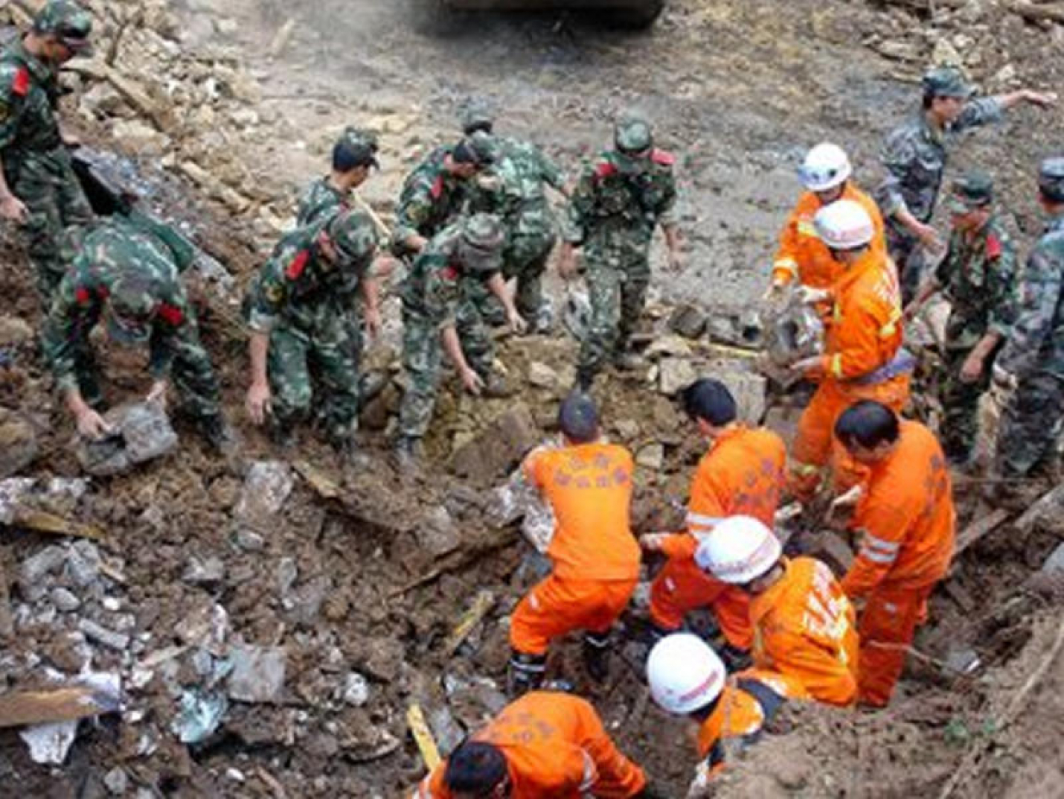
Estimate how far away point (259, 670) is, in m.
6.336
